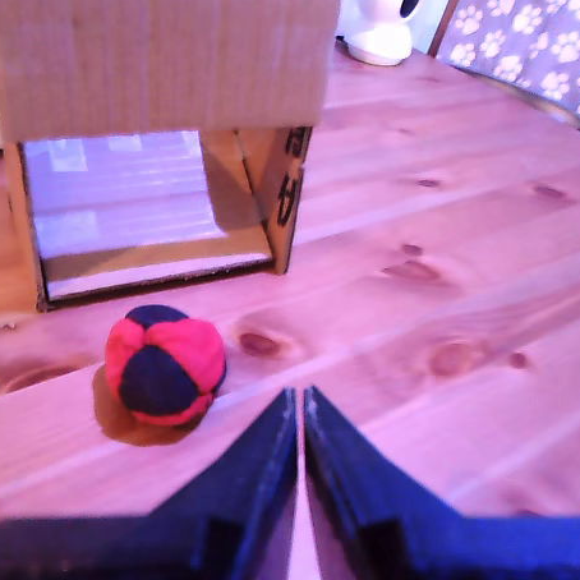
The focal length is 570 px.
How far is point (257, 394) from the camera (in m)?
0.279
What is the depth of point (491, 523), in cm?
5.4
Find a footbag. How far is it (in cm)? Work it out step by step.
Position in the image: (165, 366)
Edges: (106, 348), (220, 385)
Size in the image = sqrt((220 - 106)**2 + (385 - 348)**2) = 120 px
Physical size ~ 5.2 cm
Distance = focal length * physical size / size in the image = 570 * 5.2 / 120 = 24.7 cm
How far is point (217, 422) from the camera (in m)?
0.265
